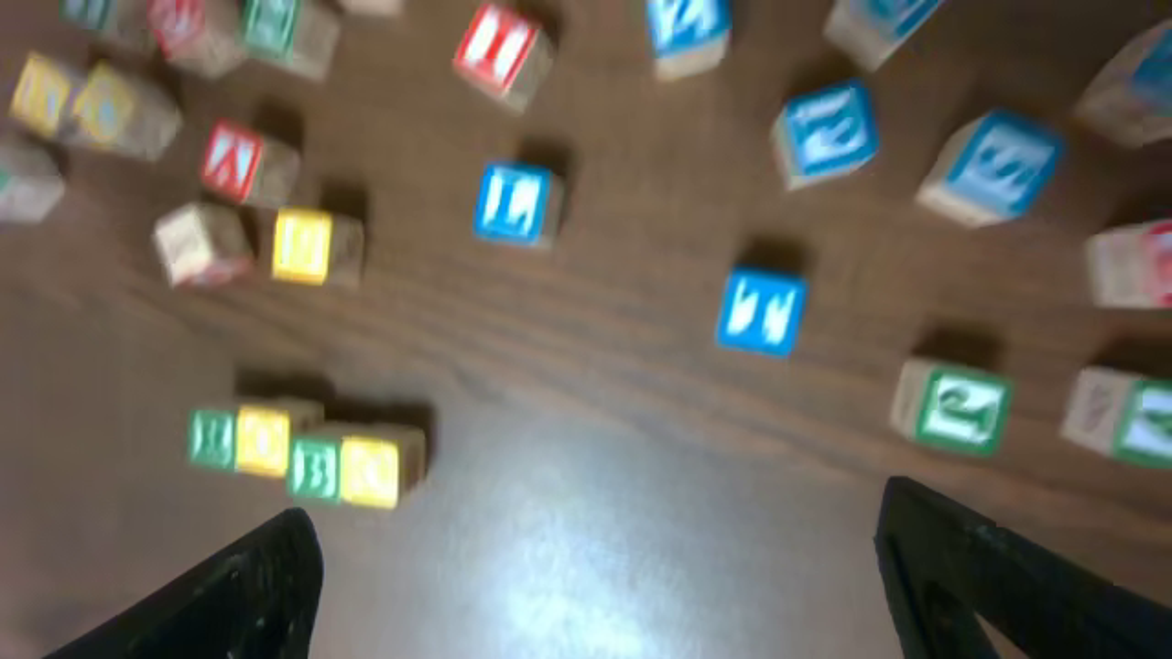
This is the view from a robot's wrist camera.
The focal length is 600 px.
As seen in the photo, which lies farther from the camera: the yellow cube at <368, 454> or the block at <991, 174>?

yellow cube

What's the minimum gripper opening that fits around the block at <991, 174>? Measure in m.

0.037

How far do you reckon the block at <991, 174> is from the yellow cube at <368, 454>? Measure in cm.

29.1

